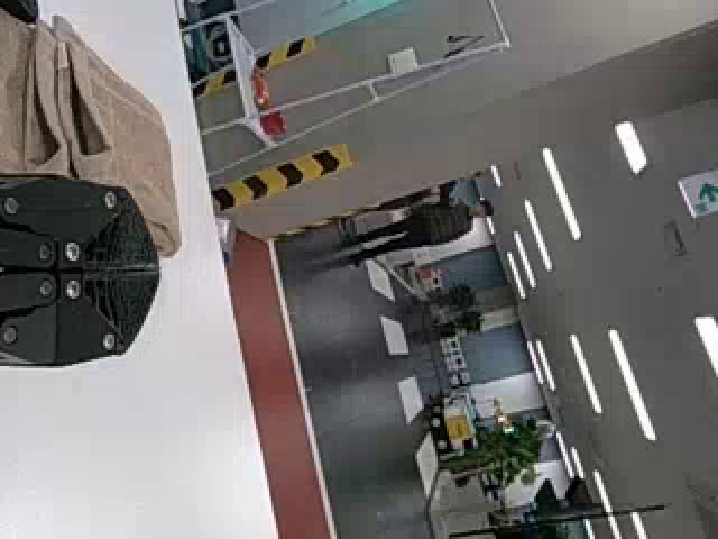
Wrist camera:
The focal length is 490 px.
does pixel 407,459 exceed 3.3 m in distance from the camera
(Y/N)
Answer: Y
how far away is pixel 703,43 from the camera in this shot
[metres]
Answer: 2.15
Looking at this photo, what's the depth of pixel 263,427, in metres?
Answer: 2.55
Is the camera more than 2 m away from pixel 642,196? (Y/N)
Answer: Y
